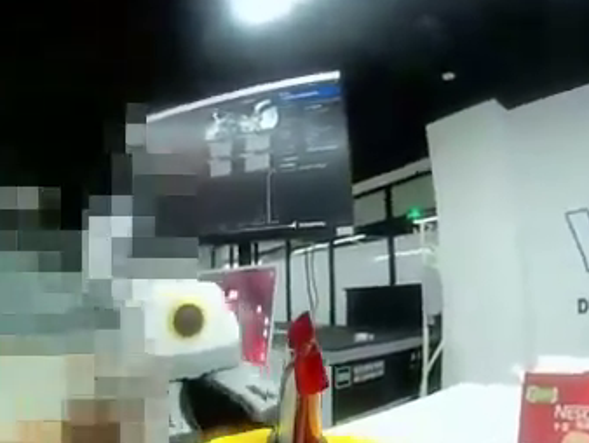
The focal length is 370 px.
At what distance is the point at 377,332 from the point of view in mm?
2856

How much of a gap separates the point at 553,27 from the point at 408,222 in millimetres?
2622

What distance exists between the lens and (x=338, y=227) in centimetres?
68.1

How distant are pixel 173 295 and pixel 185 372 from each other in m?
0.05

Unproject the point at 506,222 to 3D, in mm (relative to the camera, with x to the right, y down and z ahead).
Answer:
(1539, -27, 2374)

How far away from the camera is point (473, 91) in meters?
2.59

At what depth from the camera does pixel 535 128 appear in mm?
2423

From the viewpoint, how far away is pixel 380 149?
362.6 cm

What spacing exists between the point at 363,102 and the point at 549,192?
65.63 inches

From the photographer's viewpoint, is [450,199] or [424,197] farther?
[424,197]

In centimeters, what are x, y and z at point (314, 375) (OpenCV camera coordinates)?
(0.5, 4.2, 9.4)

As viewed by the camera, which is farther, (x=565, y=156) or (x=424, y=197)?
(x=424, y=197)

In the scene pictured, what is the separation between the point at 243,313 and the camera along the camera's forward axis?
0.75 metres

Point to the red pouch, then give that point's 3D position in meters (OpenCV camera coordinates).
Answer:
(297, 436), at (0.001, 0.062, 0.094)

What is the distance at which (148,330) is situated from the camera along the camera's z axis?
0.21 metres

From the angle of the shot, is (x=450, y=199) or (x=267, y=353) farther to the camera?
(x=450, y=199)

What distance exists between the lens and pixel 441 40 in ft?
7.05

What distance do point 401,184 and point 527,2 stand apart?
2.65m

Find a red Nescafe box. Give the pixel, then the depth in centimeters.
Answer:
[586,422], 35.2 centimeters
